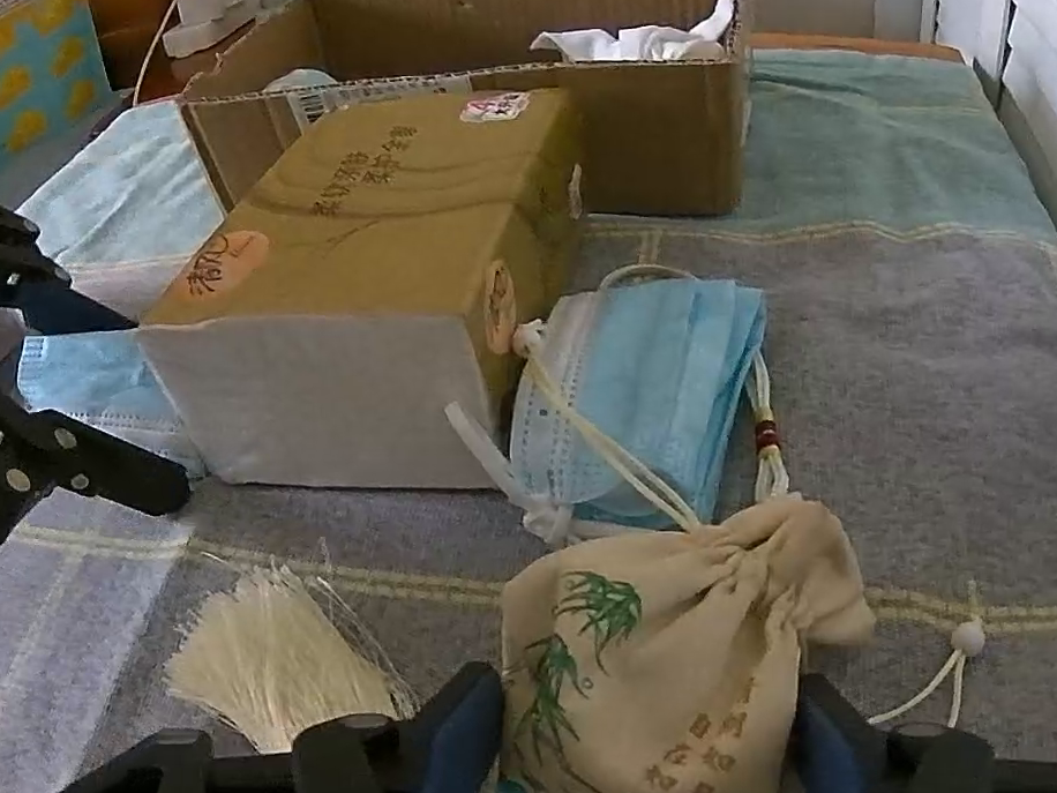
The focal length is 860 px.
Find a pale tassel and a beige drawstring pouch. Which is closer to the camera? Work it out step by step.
Pale tassel: at (285, 667), depth ~ 17.1 cm
Beige drawstring pouch: at (677, 713), depth ~ 12.4 cm
Depths: 12.4 < 17.1
Closer to the camera: beige drawstring pouch
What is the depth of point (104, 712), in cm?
18.6
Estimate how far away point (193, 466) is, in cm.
23.4
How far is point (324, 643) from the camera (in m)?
0.184
